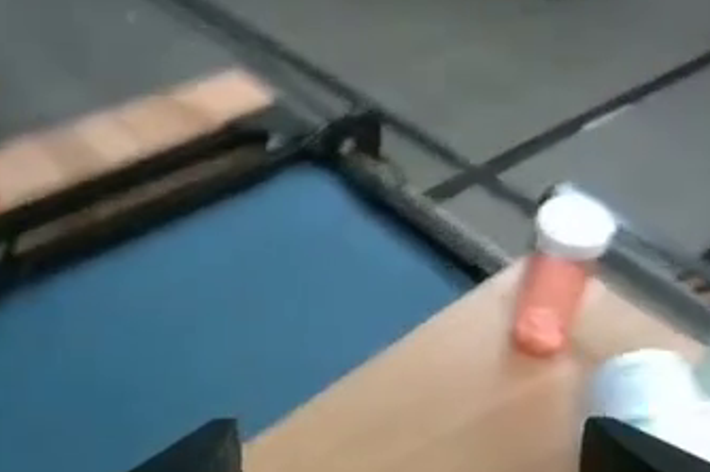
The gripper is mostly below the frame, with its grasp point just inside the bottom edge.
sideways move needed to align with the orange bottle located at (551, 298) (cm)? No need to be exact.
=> Right 6cm
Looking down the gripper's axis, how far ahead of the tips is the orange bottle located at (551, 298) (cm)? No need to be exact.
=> 15cm
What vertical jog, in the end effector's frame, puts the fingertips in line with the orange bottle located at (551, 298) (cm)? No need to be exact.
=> Down 2cm
